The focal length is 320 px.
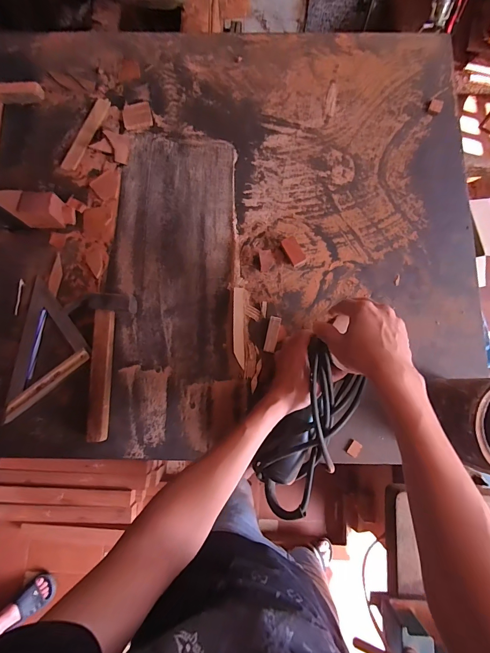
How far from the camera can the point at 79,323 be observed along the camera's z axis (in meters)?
0.57

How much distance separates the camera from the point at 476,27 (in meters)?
1.15

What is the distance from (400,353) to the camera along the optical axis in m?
0.35

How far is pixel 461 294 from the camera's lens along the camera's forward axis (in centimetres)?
58.6

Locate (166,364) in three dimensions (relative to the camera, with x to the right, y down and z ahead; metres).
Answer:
(-0.137, 0.066, 0.564)

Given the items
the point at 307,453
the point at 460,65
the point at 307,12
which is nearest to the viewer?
the point at 307,453

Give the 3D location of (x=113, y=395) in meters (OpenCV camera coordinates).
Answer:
(-0.225, 0.119, 0.553)

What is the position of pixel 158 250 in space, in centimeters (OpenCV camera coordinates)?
(-16.2, -14.3, 60.2)

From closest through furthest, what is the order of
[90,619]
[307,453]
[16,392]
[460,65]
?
[90,619]
[307,453]
[16,392]
[460,65]

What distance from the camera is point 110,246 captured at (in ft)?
1.99

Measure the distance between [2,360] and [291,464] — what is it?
51.7cm

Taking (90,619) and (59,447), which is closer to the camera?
(90,619)

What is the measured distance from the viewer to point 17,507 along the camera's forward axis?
1.15 metres

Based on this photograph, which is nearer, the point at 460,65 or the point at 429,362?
the point at 429,362

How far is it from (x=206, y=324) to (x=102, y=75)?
1.902ft

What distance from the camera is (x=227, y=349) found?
56.9cm

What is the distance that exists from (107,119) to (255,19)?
4.003ft

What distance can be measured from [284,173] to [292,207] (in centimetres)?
7.2

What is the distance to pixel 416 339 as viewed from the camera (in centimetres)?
56.7

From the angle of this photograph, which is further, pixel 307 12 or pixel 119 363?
pixel 307 12

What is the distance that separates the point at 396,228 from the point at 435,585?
1.774 feet

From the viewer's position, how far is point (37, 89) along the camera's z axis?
13.01 inches

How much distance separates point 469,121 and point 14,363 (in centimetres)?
182.6
